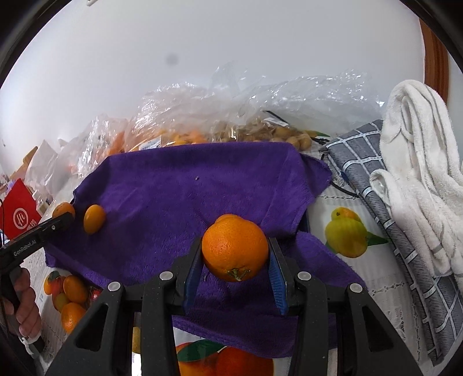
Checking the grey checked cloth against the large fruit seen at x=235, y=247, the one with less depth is the large fruit.
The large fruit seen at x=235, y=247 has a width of 1.5 inches.
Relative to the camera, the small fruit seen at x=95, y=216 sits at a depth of 7.0 inches.
